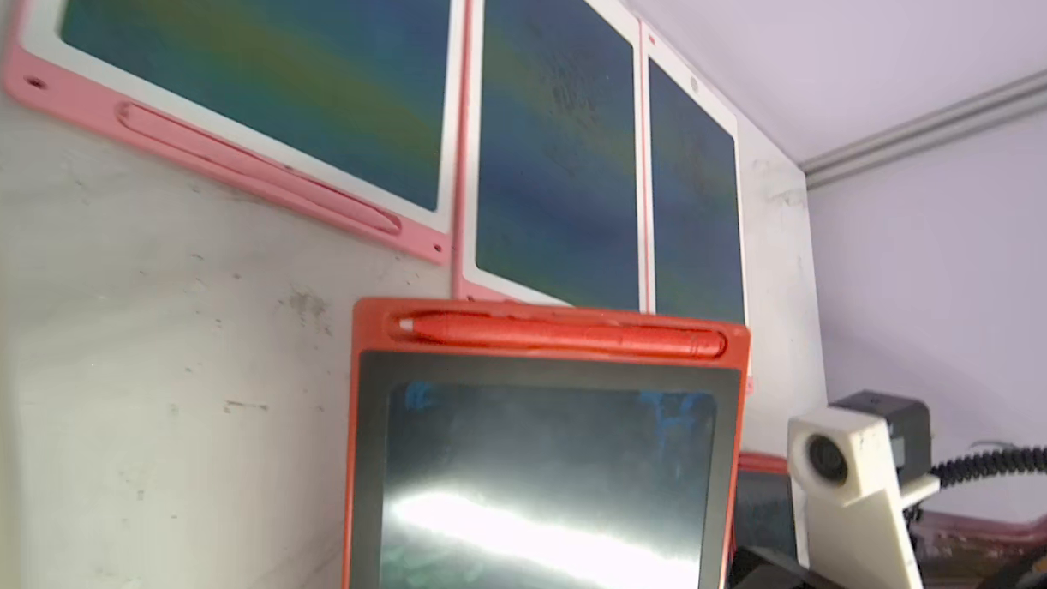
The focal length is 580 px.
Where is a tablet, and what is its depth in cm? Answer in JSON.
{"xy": [242, 11], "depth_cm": 25.0}
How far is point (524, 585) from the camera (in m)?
0.191
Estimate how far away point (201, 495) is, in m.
0.217
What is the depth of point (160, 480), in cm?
20.8
